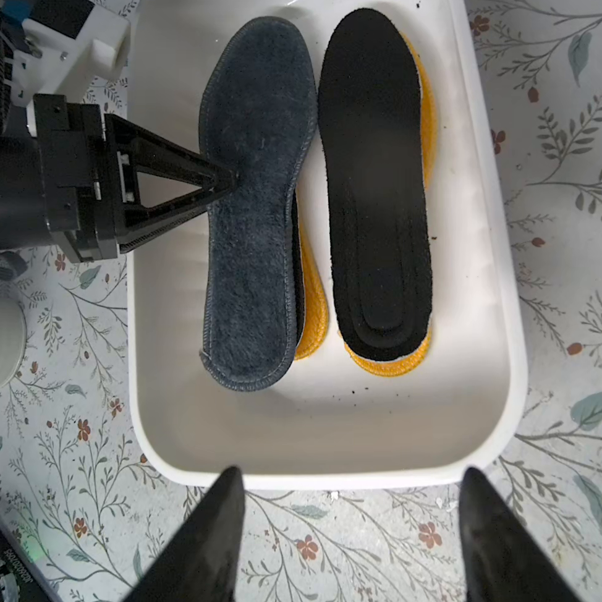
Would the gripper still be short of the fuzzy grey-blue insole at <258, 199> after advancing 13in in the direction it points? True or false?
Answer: False.
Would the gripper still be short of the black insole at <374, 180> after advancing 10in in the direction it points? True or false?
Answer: False.
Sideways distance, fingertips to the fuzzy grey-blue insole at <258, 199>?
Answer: 7.2cm to the left, roughly.
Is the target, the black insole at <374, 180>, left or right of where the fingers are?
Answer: My answer: right.
